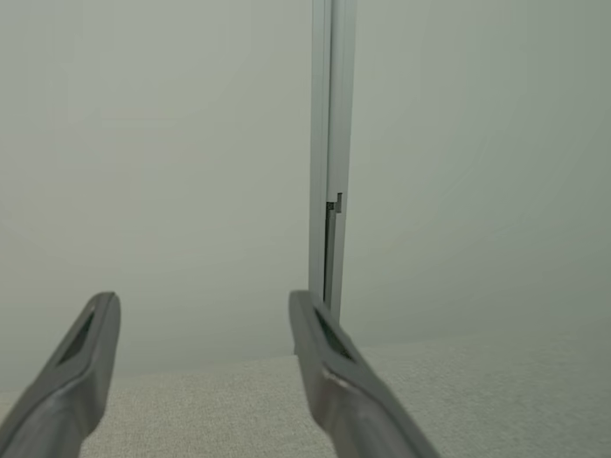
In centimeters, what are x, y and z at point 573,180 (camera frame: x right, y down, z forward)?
(47.8, -8.4, 88.7)

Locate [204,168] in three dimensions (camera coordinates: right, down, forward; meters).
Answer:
(-0.156, -0.095, 0.662)

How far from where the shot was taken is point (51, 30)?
0.551 meters

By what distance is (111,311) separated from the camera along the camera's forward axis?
0.290 feet

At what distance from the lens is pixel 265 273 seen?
73.3 centimetres

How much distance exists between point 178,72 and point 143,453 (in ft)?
1.701

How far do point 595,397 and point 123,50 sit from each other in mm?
674

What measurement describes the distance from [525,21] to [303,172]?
0.432 metres

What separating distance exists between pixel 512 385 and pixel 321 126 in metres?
0.457

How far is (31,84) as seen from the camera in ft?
1.817

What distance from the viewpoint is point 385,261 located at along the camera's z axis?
2.672 ft

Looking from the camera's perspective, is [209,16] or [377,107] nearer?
[209,16]

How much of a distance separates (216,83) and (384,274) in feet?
1.443

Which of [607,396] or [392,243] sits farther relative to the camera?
[392,243]

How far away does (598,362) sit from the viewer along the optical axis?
0.488 meters

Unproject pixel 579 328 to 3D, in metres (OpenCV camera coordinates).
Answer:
(0.333, 0.124, 0.584)

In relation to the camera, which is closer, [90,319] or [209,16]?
[90,319]

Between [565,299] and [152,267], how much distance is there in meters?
0.811

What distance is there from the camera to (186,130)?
0.643 m

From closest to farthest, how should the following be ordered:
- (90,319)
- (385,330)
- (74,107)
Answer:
(90,319), (74,107), (385,330)

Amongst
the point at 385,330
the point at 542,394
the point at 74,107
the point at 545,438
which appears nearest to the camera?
the point at 545,438

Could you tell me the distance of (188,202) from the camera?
0.664 metres

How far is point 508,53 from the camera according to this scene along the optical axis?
79.5 cm
